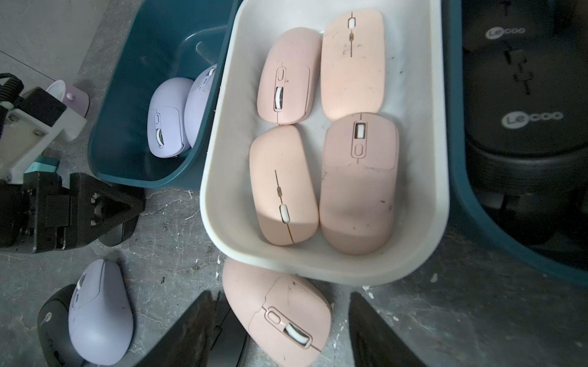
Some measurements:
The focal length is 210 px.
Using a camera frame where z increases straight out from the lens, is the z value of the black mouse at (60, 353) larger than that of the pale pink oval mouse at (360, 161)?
Yes.
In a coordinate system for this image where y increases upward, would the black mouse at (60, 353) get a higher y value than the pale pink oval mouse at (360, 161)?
No.
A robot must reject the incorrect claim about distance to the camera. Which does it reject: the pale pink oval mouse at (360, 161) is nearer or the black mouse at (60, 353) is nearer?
The black mouse is nearer.
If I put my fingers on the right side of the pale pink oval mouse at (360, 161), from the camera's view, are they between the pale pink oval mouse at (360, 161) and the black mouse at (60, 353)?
No.
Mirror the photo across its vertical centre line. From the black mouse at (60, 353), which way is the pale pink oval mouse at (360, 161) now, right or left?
Left.
